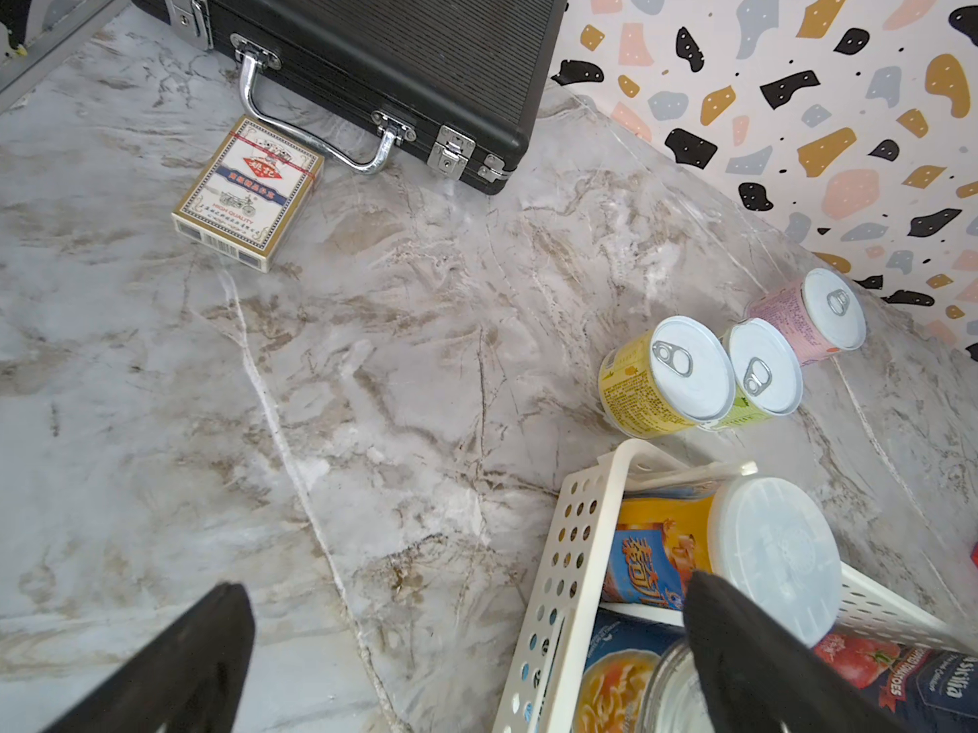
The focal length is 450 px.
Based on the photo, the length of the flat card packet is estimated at 0.090m.
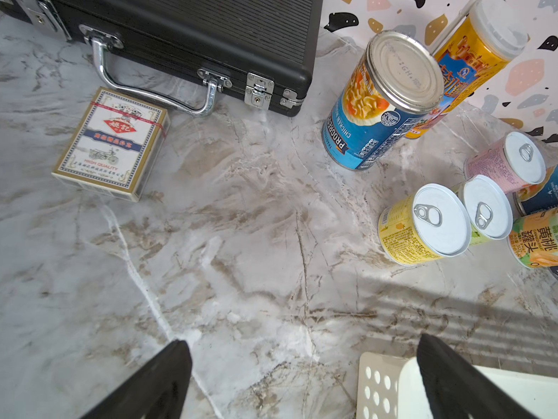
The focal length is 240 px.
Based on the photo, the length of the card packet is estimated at 0.090m.
